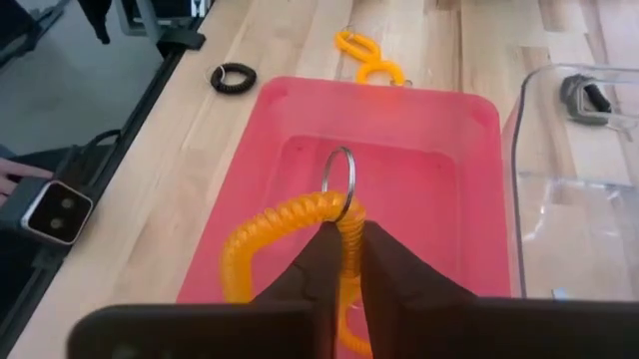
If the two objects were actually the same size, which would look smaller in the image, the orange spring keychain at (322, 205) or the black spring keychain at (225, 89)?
the black spring keychain
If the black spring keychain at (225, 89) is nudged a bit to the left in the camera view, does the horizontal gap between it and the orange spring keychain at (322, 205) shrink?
no
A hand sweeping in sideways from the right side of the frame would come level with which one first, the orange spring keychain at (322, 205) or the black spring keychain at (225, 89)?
the orange spring keychain
